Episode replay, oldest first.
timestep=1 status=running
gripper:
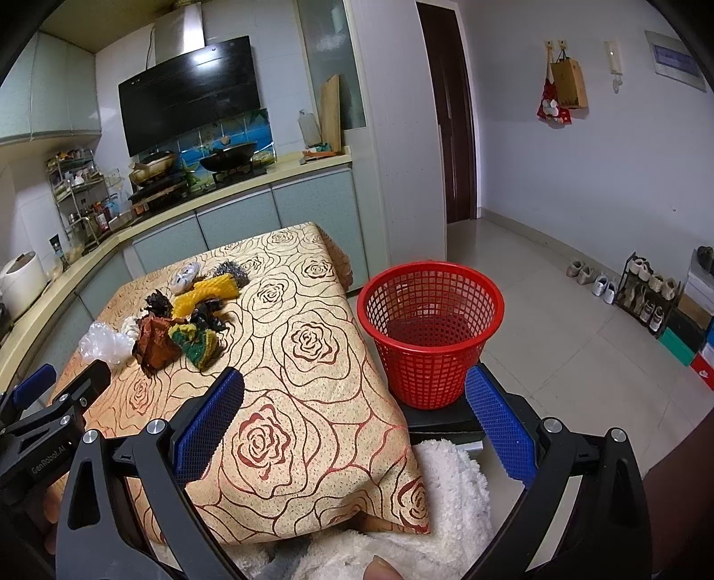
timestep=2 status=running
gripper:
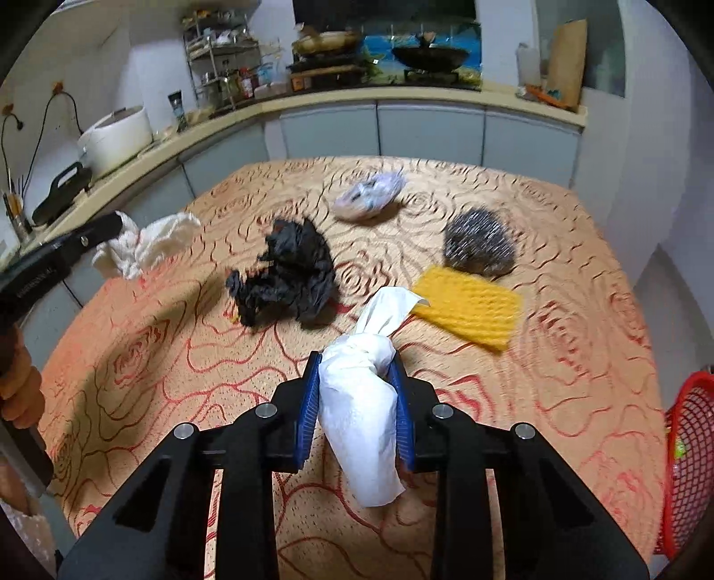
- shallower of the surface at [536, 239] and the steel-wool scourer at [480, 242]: steel-wool scourer at [480, 242]
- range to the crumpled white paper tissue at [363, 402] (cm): 9.2
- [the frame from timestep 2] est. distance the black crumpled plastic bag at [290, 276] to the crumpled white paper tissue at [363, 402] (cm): 10.8
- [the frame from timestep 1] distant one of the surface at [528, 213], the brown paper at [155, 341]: surface at [528, 213]
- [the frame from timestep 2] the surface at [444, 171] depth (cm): 37.6
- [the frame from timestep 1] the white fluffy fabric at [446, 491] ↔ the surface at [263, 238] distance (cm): 66.5
